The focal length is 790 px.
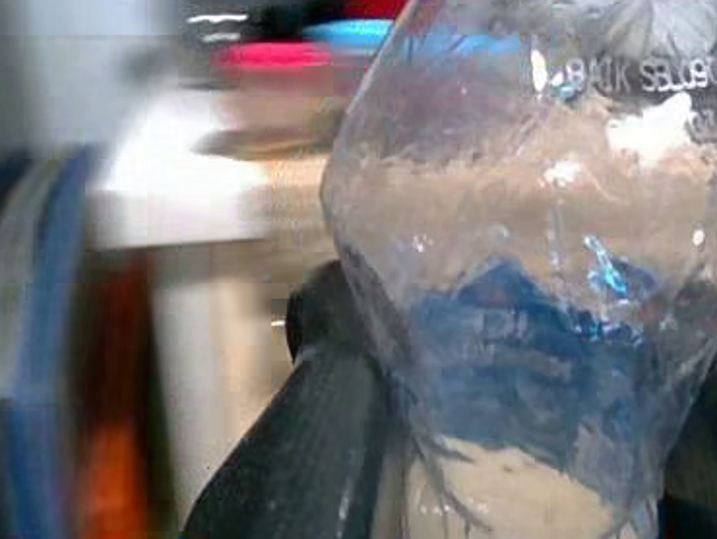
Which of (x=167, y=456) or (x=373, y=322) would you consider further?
(x=167, y=456)

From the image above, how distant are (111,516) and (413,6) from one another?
1.608 ft

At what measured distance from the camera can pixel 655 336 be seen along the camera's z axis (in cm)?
6.8

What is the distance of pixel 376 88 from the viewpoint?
81 millimetres

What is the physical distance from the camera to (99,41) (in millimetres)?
960

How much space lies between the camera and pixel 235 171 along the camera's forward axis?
18.99 inches

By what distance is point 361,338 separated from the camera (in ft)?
0.258

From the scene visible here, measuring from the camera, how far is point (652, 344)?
0.225 ft

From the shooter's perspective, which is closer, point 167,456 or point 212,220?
point 212,220

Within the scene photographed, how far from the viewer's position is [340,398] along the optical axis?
0.238 feet

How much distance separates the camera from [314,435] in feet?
0.224

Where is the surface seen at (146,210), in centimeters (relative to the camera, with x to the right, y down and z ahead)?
(-12.1, -3.4, 48.0)

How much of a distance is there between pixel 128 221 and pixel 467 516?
43.3 cm

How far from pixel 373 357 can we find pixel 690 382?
30 mm

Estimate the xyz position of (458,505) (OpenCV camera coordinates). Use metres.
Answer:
(0.009, 0.022, 0.076)
